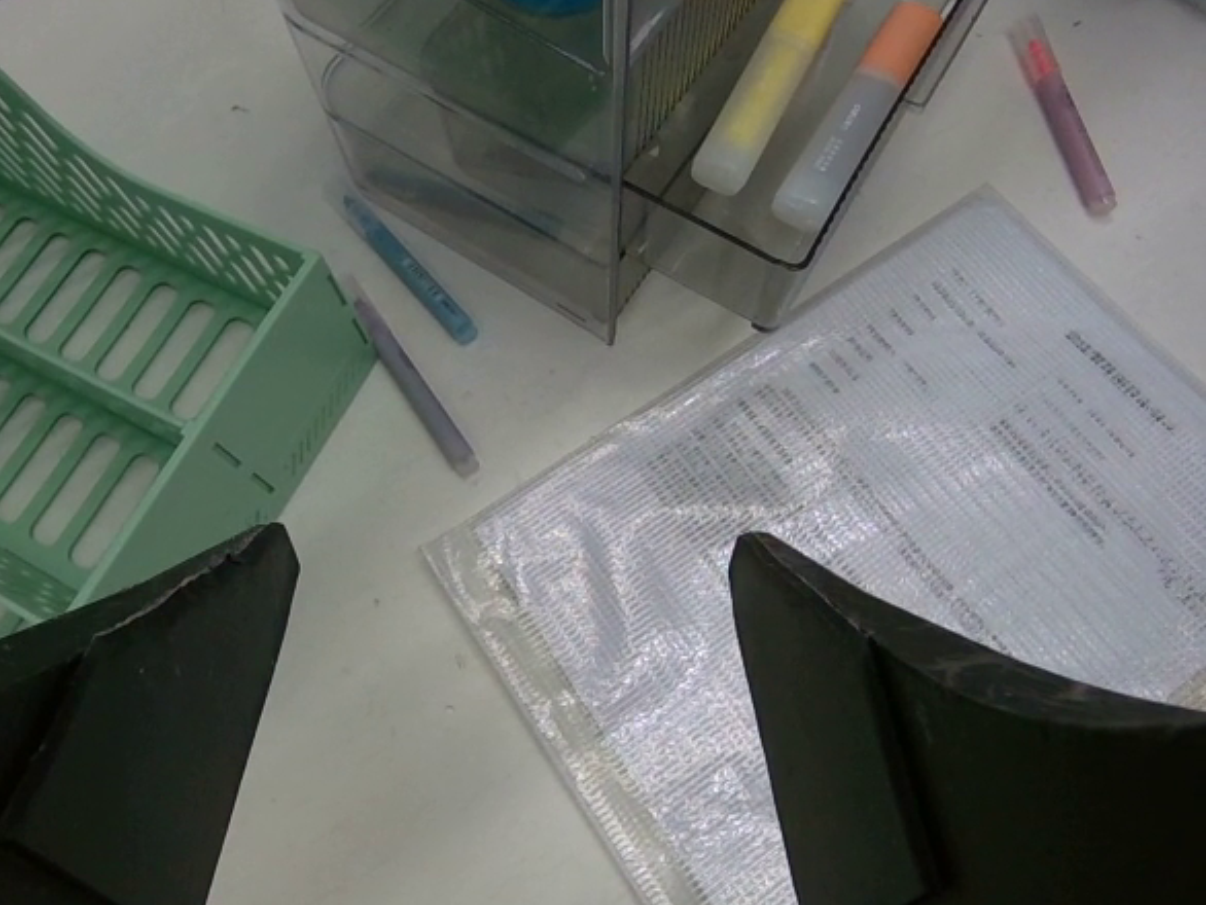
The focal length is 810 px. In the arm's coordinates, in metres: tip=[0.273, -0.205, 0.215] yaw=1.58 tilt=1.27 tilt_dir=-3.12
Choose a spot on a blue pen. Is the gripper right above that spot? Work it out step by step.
Blue pen: pixel (383, 243)
Spot straight below the gripper: (547, 681)
Error right in the picture ≈ -0.081 m
Error up in the picture ≈ 0.211 m
Picture right, in the arm's axes = (cos(yaw), sin(yaw)) = (cos(1.58), sin(1.58)) = (-0.009, 1.000)
Picture up, in the arm's axes = (-sin(yaw), cos(yaw)) = (-1.000, -0.009)
Move = error right · picture right + error up · picture up = -0.081 · (-0.009, 1.000) + 0.211 · (-1.000, -0.009) = (-0.210, -0.083) m
Target = tip + move = (0.273, -0.205) + (-0.210, -0.083) = (0.063, -0.288) m
Distance to move = √((-0.210)² + (-0.083)²) = 0.226 m
Lined up (within 0.02 m)? 0.226 ≥ 0.02, so no
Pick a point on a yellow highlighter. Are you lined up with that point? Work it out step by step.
Yellow highlighter: pixel (727, 157)
Spot straight below the gripper: (547, 681)
Error right in the picture ≈ 0.077 m
Error up in the picture ≈ 0.200 m
Picture right, in the arm's axes = (cos(yaw), sin(yaw)) = (cos(1.58), sin(1.58)) = (-0.009, 1.000)
Picture up, in the arm's axes = (-sin(yaw), cos(yaw)) = (-1.000, -0.009)
Move = error right · picture right + error up · picture up = 0.077 · (-0.009, 1.000) + 0.200 · (-1.000, -0.009) = (-0.201, 0.075) m
Target = tip + move = (0.273, -0.205) + (-0.201, 0.075) = (0.072, -0.130) m
Distance to move = √((-0.201)² + 0.075²) = 0.215 m
Lined up (within 0.02 m)? 0.215 ≥ 0.02, so no
